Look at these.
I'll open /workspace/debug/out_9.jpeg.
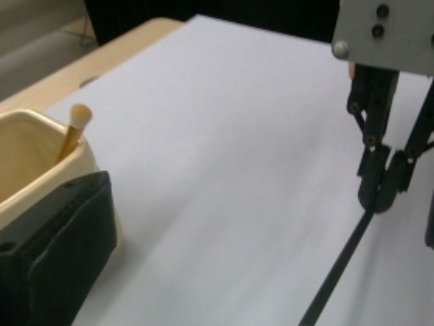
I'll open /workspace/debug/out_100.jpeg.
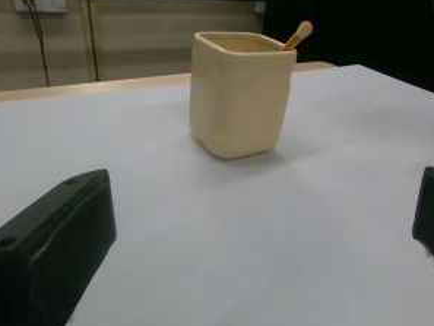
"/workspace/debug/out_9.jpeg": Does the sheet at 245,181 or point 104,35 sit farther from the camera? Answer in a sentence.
Point 104,35 is the more distant one.
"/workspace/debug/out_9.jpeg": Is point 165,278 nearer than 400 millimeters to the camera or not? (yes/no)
Yes
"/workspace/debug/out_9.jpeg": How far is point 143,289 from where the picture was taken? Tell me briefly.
258 millimeters, roughly.
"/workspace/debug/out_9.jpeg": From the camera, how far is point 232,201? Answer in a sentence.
I'd say 316 millimeters.
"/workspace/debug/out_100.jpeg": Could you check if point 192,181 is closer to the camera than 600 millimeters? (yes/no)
Yes
